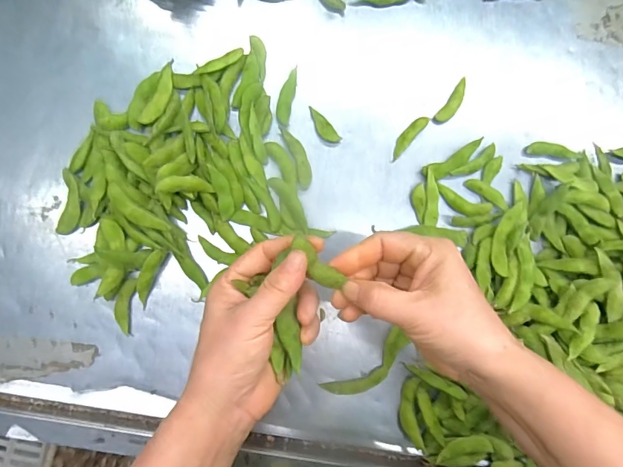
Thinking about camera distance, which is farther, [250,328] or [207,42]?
[207,42]

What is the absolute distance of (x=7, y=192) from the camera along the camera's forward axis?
0.392 metres

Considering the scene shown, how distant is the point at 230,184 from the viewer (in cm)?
38.7

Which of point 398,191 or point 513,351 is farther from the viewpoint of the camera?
point 398,191

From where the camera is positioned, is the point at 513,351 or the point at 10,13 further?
the point at 10,13

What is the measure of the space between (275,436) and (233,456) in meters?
0.147

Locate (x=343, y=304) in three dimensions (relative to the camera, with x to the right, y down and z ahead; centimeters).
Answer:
(2.1, 4.7, 27.7)

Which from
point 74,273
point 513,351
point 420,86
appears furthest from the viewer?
point 420,86

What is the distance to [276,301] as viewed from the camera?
253 millimetres

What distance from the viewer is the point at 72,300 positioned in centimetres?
38.6

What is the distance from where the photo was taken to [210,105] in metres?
0.386

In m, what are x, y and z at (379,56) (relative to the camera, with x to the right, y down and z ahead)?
(0.069, -0.181, 0.425)

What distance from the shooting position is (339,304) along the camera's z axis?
277 mm

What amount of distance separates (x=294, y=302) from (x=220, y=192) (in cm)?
15.1

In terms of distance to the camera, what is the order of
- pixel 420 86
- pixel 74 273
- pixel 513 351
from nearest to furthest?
pixel 513 351 < pixel 74 273 < pixel 420 86

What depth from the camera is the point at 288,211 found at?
1.304ft

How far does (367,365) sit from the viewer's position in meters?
0.406

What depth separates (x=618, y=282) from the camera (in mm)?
360

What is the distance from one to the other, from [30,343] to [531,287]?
18.35 inches

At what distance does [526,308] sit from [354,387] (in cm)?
17.6

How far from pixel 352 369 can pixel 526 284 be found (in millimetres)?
183

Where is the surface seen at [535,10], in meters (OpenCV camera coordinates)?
(0.235, -0.234, 0.437)

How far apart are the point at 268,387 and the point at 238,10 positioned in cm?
36.1
